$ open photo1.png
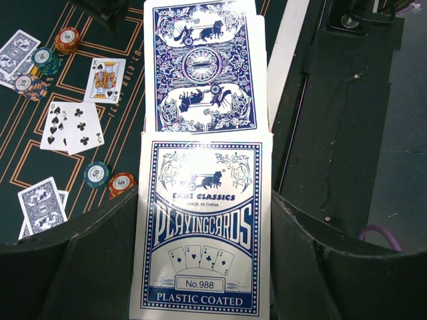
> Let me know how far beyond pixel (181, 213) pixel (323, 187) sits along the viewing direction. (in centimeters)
About 27.5 cm.
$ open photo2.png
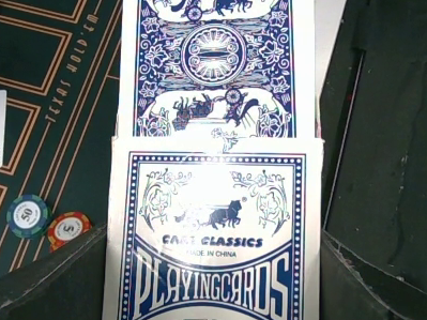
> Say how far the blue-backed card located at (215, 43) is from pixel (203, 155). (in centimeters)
About 4.0 cm.
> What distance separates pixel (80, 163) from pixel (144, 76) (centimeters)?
About 31.4 cm.
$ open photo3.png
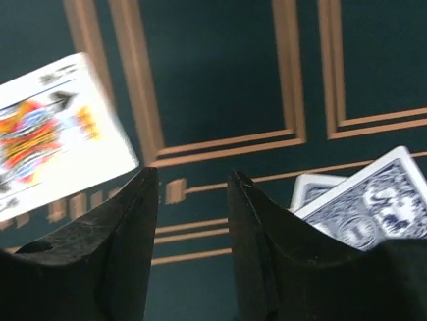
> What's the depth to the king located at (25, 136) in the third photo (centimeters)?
About 18.7 cm.
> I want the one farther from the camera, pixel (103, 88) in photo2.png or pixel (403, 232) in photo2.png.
Pixel (103, 88) in photo2.png.
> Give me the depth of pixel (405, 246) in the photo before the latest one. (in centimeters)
About 39.2 cm.
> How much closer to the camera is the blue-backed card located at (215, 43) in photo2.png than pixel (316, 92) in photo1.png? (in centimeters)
29.2 cm.
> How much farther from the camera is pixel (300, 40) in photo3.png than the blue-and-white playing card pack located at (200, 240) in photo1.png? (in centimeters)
5.6 cm.
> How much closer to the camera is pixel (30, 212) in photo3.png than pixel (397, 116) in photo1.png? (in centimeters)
21.5 cm.
